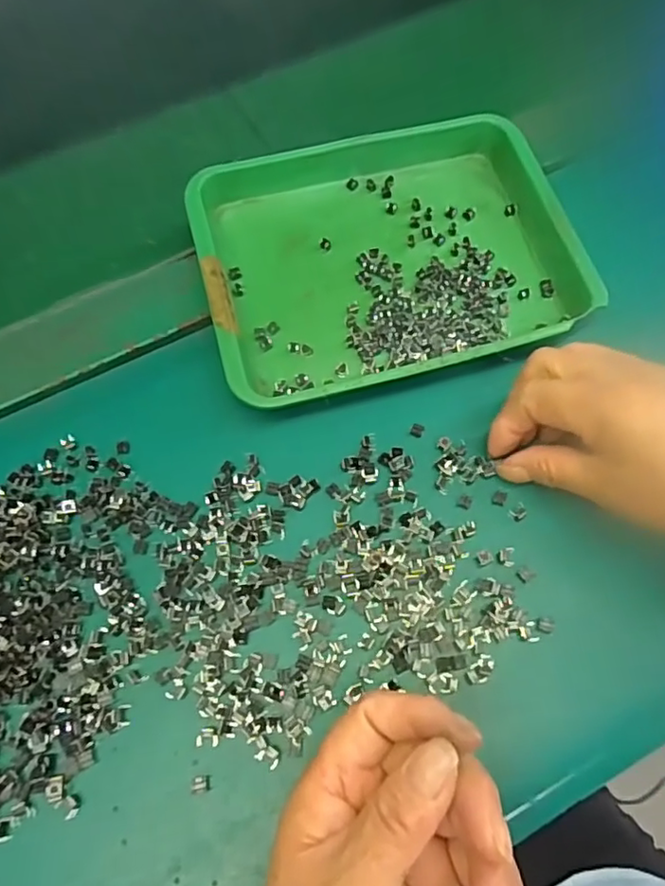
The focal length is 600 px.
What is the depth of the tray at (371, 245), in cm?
35.8
